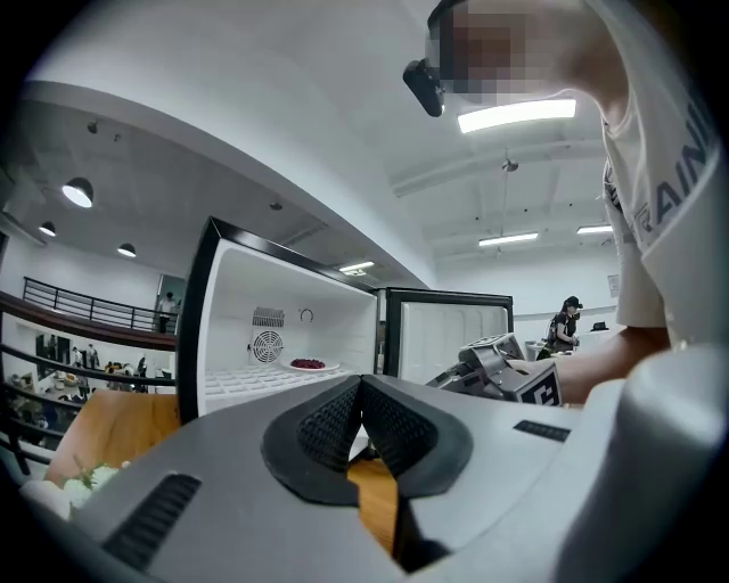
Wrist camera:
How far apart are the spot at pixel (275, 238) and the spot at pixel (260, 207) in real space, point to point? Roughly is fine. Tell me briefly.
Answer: 107cm
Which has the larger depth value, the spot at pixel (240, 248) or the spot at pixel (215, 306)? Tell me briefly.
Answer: The more distant is the spot at pixel (215, 306).
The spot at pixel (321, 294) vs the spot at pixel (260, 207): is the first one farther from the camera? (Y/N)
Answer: N.
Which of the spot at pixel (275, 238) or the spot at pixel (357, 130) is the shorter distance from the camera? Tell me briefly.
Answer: The spot at pixel (357, 130) is nearer the lens.
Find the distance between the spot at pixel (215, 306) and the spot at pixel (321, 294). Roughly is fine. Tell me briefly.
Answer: Just about 24cm.
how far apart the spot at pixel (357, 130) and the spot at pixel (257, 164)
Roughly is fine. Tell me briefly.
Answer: The distance is about 172cm.
